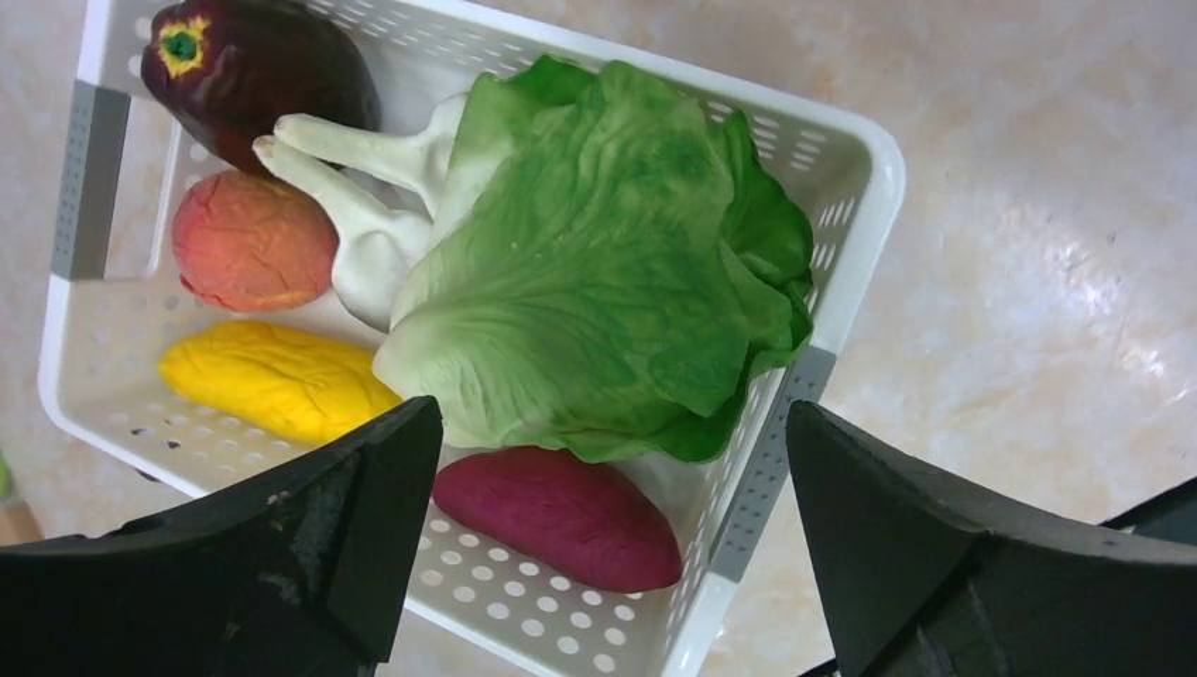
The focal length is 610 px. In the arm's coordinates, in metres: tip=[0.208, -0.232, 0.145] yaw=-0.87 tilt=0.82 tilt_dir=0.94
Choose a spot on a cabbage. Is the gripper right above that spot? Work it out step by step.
Cabbage: at (600, 306)
Spot straight below the gripper: (628, 401)
Offset right in the image ≈ -0.008 m
Offset up in the image ≈ 0.026 m
Image right, in the arm's axes = (cos(yaw), sin(yaw)) = (cos(-0.87), sin(-0.87)) = (0.645, -0.764)
Image up, in the arm's axes = (-sin(yaw), cos(yaw)) = (0.764, 0.645)
Move = offset right × image right + offset up × image up = -0.008 × (0.645, -0.764) + 0.026 × (0.764, 0.645) = (0.015, 0.023) m
Target = tip + move = (0.208, -0.232) + (0.015, 0.023) = (0.223, -0.209) m
Length of the move = √(0.015² + 0.023²) = 0.027 m
Lined up (within 0.02 m)? 0.027 ≥ 0.02, so no
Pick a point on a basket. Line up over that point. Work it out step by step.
Basket: at (562, 628)
Spot straight below the gripper: (628, 401)
Offset right in the image ≈ -0.036 m
Offset up in the image ≈ -0.099 m
Image right, in the arm's axes = (cos(yaw), sin(yaw)) = (cos(-0.87), sin(-0.87)) = (0.645, -0.764)
Image up, in the arm's axes = (-sin(yaw), cos(yaw)) = (0.764, 0.645)
Move = offset right × image right + offset up × image up = -0.036 × (0.645, -0.764) + (-0.099) × (0.764, 0.645) = (-0.099, -0.036) m
Target = tip + move = (0.208, -0.232) + (-0.099, -0.036) = (0.109, -0.268) m
Length of the move = √((-0.099)² + (-0.036)²) = 0.105 m
Lined up already (within 0.02 m)? 0.105 ≥ 0.02, so no
